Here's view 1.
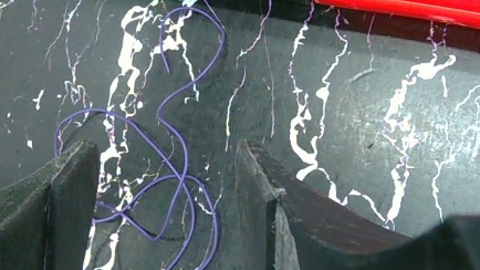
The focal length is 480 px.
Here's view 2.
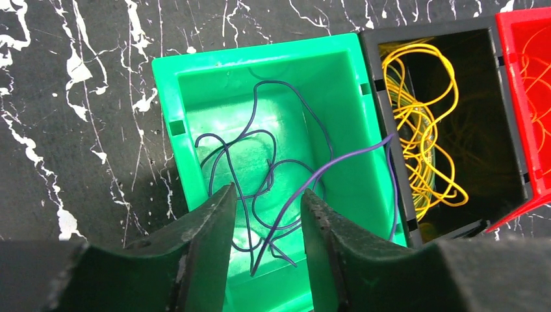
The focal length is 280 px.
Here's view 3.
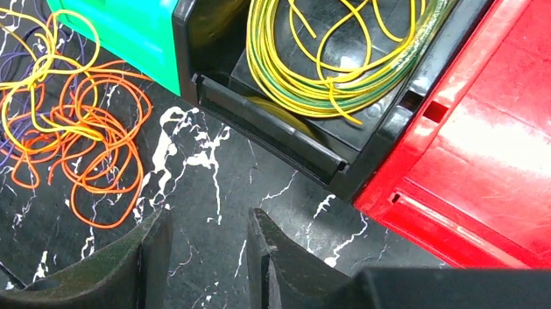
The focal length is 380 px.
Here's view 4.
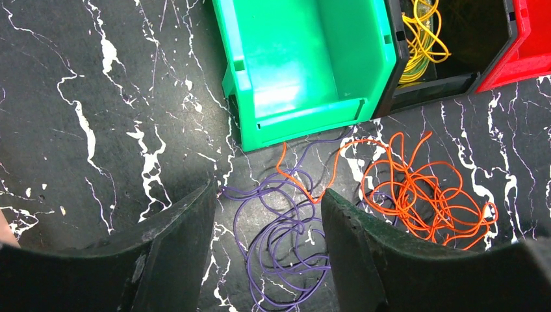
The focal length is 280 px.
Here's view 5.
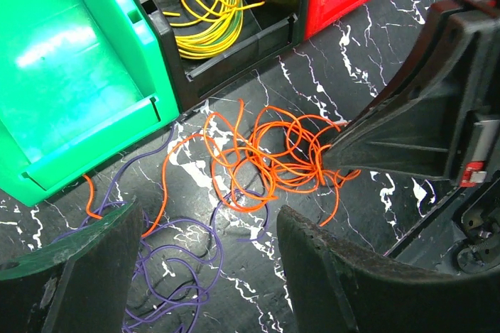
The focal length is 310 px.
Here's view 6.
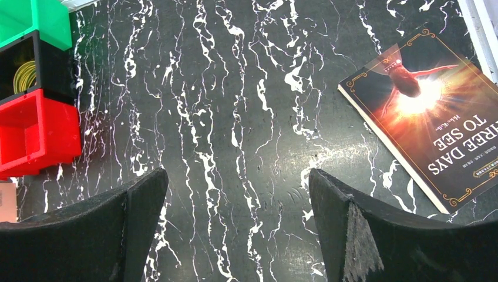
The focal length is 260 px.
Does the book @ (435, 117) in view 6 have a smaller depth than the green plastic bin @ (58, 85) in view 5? nope
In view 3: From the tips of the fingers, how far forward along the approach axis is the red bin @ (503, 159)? 50mm
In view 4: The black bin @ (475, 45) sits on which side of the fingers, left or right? right
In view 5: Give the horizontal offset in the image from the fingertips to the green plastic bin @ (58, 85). 113mm left
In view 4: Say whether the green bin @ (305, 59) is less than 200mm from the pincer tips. yep
